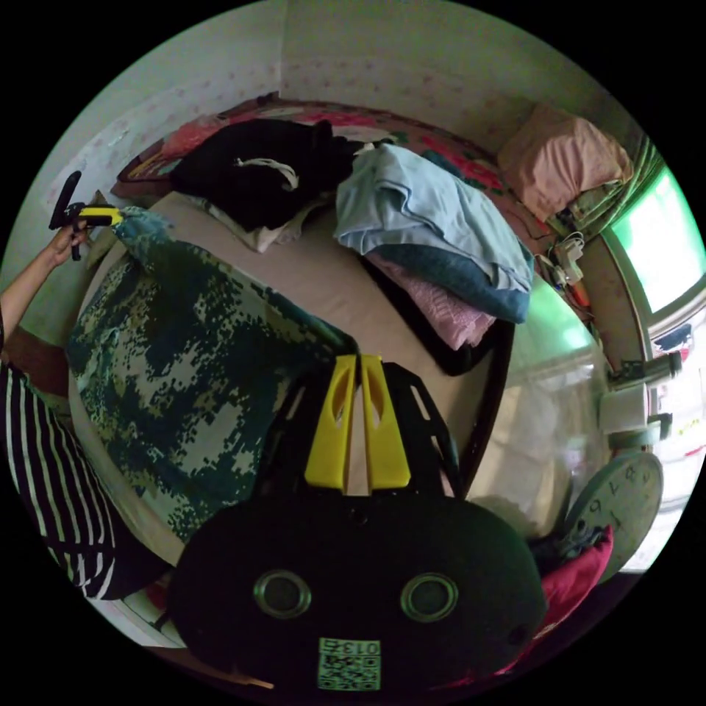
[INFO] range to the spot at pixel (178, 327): 30.0 centimetres
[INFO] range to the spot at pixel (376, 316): 36.3 centimetres
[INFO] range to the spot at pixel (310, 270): 37.3 centimetres
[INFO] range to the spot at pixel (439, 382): 34.5 centimetres
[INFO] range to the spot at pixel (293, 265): 37.2 centimetres
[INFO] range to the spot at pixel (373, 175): 21.3 centimetres
